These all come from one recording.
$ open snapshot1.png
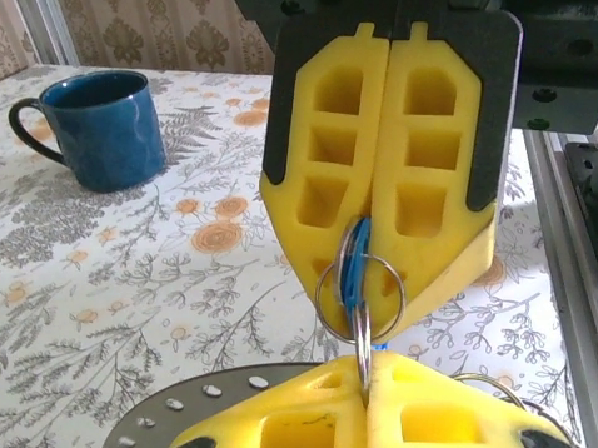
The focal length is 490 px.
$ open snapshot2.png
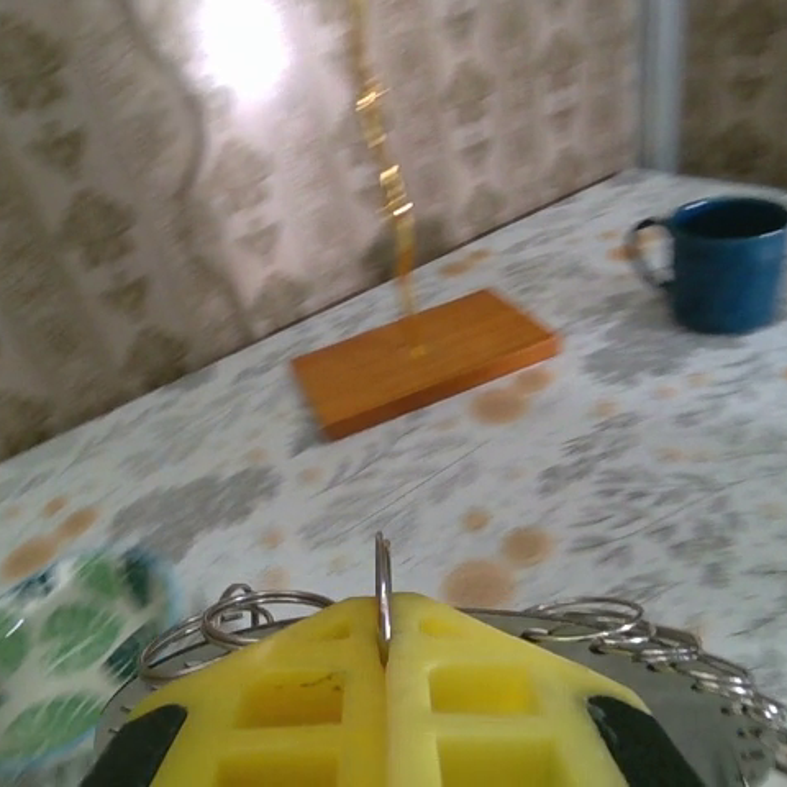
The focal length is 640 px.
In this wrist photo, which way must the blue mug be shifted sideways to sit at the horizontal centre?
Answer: Left.
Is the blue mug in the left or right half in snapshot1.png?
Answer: Left.
